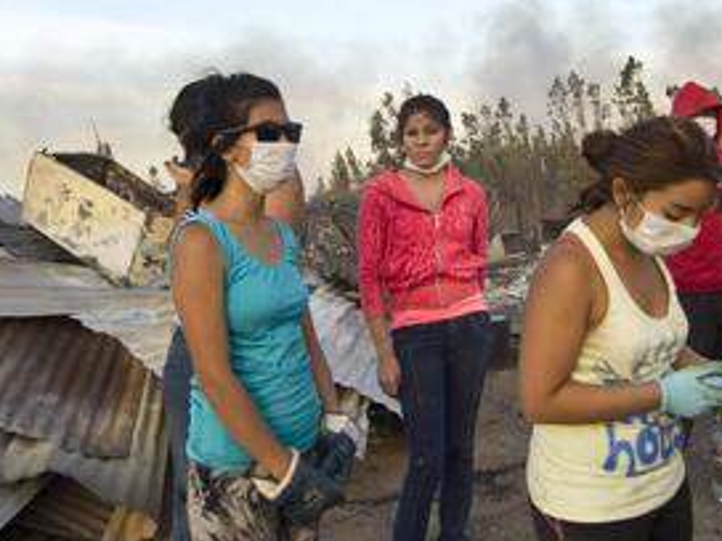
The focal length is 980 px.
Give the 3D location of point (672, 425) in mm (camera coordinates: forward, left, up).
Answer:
(2245, -724, -356)

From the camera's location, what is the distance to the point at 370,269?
3.93 metres

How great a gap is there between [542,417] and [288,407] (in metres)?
0.79

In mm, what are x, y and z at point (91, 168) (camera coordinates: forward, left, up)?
(7815, 2088, 811)

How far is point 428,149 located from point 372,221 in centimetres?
36

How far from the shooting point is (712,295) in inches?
175

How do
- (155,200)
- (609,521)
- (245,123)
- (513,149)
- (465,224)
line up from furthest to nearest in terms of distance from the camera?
(513,149) → (155,200) → (465,224) → (245,123) → (609,521)

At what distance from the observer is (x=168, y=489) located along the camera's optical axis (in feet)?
18.1

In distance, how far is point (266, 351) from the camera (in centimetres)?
265

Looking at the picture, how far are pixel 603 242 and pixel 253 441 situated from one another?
98 cm

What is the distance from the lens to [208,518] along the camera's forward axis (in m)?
2.56

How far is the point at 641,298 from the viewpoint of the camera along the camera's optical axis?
227 cm

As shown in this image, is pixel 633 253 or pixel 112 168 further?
pixel 112 168

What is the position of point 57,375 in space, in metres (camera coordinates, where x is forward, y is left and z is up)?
(5.69, 1.69, -0.58)

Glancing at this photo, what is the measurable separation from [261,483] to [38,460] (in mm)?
2883

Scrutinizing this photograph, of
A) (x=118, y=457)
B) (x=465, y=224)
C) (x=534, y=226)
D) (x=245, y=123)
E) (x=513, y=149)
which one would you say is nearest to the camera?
(x=245, y=123)

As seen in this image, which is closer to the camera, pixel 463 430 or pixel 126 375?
pixel 463 430

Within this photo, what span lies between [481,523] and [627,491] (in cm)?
310

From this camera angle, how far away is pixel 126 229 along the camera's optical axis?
7.02m

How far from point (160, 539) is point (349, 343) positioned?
187 centimetres

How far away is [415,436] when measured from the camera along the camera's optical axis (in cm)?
385

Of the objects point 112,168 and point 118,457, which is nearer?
point 118,457

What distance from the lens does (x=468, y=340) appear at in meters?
3.84
